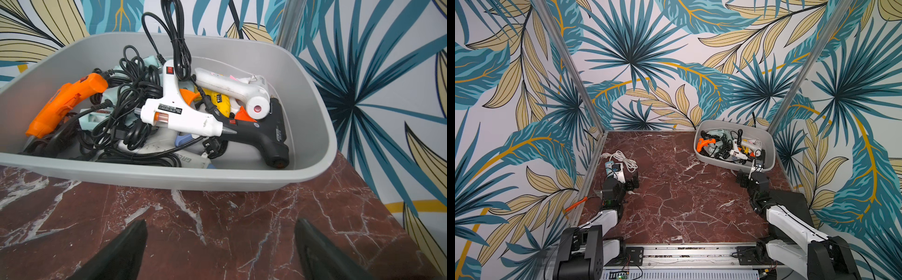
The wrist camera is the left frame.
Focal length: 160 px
[request] Need the left-right offset of the box at 192,176 wrt the fingertips. Measure in cm.
[reply] left: 2.7
[request] How far into the scene is the box at 192,176, counting from the camera (cm)? Leave out the unit.
[reply] 15.6
